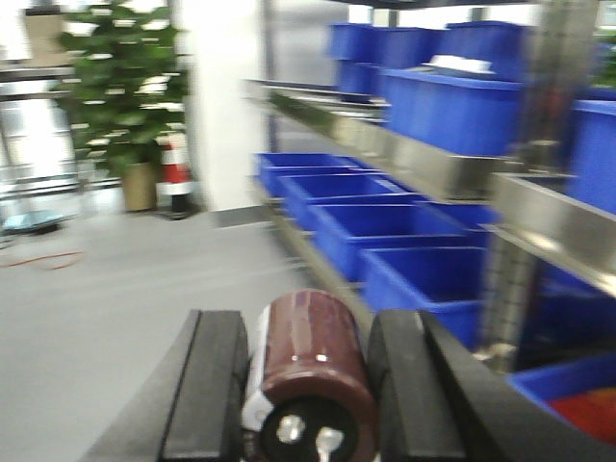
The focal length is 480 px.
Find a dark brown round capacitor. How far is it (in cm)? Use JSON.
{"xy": [313, 361], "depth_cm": 10.1}
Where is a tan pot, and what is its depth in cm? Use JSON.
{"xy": [140, 188], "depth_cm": 267.6}
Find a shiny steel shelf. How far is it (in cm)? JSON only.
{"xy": [423, 159], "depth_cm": 99.7}
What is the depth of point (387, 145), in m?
1.126
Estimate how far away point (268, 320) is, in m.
0.129
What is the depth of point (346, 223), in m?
1.717
